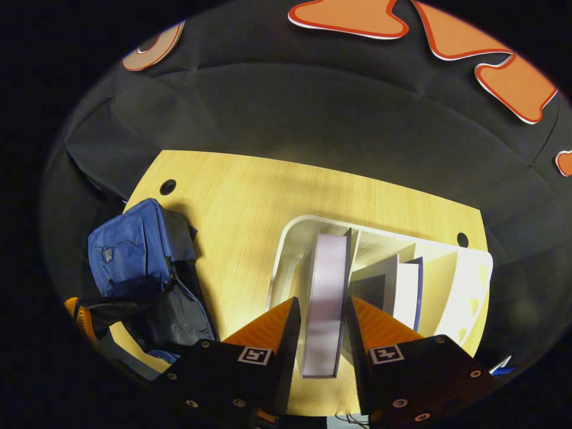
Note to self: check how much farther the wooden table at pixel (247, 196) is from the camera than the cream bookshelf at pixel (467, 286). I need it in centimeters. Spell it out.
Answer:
twenty-six centimetres
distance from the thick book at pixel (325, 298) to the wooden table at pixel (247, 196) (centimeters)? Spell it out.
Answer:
thirty-five centimetres
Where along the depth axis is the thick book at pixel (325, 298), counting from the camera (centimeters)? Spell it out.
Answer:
fourteen centimetres
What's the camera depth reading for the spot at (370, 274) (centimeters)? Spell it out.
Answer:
twenty centimetres
